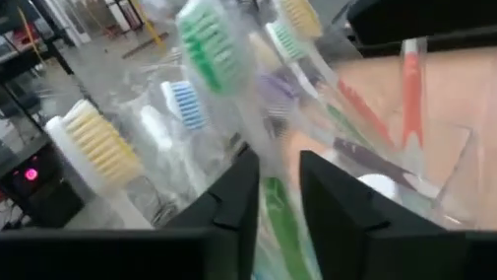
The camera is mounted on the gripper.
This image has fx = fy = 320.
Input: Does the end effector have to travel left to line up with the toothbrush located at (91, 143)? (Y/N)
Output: Y.
